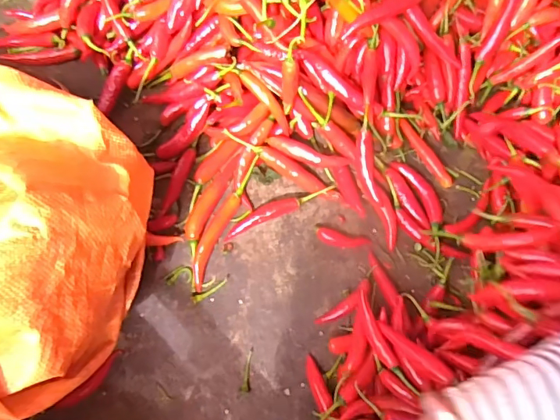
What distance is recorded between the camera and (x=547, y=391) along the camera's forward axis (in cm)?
27.3

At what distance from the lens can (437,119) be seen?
583 millimetres

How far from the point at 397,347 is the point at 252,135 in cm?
29.1

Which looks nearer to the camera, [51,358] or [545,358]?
[545,358]

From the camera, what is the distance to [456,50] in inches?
22.01

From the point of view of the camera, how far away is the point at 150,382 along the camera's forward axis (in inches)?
20.86

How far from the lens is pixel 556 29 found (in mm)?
550

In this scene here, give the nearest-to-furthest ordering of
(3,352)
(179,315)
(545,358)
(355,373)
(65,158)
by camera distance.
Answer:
(545,358), (3,352), (65,158), (355,373), (179,315)

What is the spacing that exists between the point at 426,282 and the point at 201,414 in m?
0.297

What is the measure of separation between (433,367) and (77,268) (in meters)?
0.335

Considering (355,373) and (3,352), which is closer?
(3,352)

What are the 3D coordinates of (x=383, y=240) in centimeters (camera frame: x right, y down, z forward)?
(12.4, 3.7, 56.3)

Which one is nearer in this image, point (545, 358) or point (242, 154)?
point (545, 358)

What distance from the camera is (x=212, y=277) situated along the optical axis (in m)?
0.552

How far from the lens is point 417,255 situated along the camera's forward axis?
556 millimetres

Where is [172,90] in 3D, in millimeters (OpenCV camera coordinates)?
(-130, -145, 569)

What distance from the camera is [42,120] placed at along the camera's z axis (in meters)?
0.435

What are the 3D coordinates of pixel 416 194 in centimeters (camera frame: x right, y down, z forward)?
(16.5, -1.8, 56.5)

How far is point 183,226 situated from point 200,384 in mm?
183

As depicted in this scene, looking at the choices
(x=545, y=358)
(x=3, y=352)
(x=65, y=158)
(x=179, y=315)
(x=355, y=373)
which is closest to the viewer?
(x=545, y=358)

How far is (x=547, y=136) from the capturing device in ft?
1.777

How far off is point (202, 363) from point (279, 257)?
15.0 centimetres

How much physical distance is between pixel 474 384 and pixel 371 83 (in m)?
0.341
